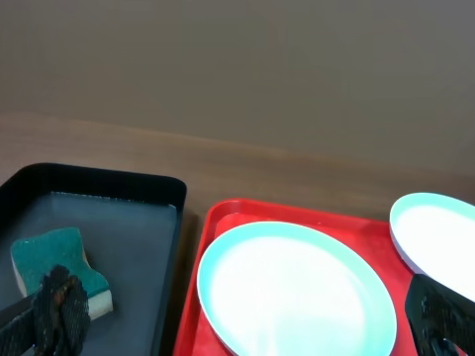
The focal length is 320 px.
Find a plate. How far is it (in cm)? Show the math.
Location: (296, 301)
Opposite edges: (198, 288), (386, 288)
Span in the image = 386 - 198 = 188 px
Physical span ≈ 18.2 cm
Distance = focal length × physical span / span in the image = 320 × 18.2 / 188 = 31.0 cm
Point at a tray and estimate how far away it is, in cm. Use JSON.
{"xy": [122, 206], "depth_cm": 38.6}
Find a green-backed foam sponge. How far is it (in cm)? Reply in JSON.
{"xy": [47, 250], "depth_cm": 27.2}
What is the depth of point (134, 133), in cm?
56.7
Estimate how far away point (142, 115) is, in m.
0.576
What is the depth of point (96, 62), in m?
0.526
